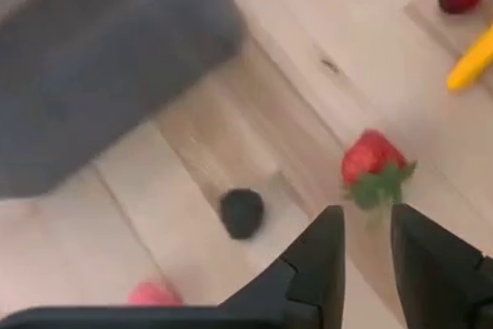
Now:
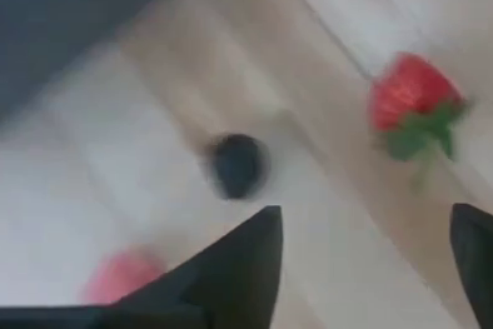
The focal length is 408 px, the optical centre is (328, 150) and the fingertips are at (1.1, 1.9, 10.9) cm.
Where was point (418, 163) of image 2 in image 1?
[375, 212]
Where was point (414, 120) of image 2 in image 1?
[374, 180]
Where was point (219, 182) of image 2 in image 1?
[230, 225]
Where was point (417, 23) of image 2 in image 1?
[378, 107]
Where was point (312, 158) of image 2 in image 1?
[299, 208]
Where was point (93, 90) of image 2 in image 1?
[133, 156]
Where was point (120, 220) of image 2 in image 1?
[149, 256]
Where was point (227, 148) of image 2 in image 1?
[236, 199]
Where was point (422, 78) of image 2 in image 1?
[379, 147]
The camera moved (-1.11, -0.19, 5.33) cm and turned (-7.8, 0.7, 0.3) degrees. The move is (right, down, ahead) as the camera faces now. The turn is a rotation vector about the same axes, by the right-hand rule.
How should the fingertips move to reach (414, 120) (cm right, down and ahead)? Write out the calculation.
Same point in image 1: (374, 180)
Lens distortion: small
Corrected for the turn = (374, 180) rotated by (7.8, -0.7, -0.3) degrees = (369, 124)
Parallax in x = 369 - 414 = -45 px
Pixels from centre = 369 - 328 = 41 px
Depth = (focal length · move right - pixels from centre · move ahead) / parallax = (408 · (-1.11) - 41 · 5.33) / (-45) = (-452.88 - 218.53) / (-45) = -671.41 / (-45) = 14.9 cm
Right of the camera = (x - centre x) · depth / focal length = (414 - 328) · 14.9 / 408 = 3.1 cm
Down from the camera = (y - centre y) · depth / focal length = (120 - 150) · 14.9 / 408 = -1.1 cm
Offset = (right, down, depth) - fingertips = (3.1, -1.1, 14.9) - (1.1, 1.9, 10.9) = (2.0, -3.0, 4.0) cm
If I closed now, would that point be between the fingertips? no
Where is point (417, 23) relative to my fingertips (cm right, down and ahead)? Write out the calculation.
Same point in image 1: (378, 107)
Lens distortion: small
Corrected for the turn = (378, 107) rotated by (7.8, -0.7, -0.3) degrees = (374, 50)
Parallax in x = 374 - 417 = -43 px
Pixels from centre = 374 - 328 = 46 px
Depth = (focal length · move right - pixels from centre · move ahead) / parallax = (408 · (-1.11) - 46 · 5.33) / (-43) = (-452.88 - 245.18) / (-43) = -698.06 / (-43) = 16.2 cm
Right of the camera = (x - centre x) · depth / focal length = (417 - 328) · 16.2 / 408 = 3.5 cm
Down from the camera = (y - centre y) · depth / focal length = (23 - 150) · 16.2 / 408 = -5.0 cm
Offset = (right, down, depth) - fingertips = (3.5, -5.0, 16.2) - (1.1, 1.9, 10.9) = (2.4, -6.9, 5.3) cm
If I closed now, would that point be between the fingertips? no
